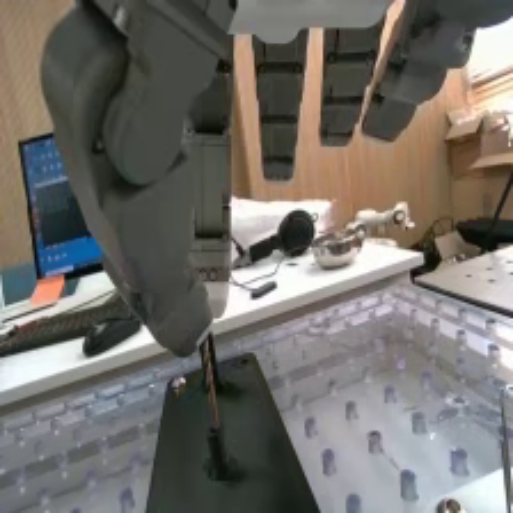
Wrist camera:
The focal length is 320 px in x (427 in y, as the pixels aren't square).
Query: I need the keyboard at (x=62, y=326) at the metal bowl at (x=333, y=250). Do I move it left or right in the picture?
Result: right
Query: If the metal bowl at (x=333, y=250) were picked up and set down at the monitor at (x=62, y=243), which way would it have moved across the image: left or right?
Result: left
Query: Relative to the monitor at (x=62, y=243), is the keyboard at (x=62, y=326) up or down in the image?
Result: down
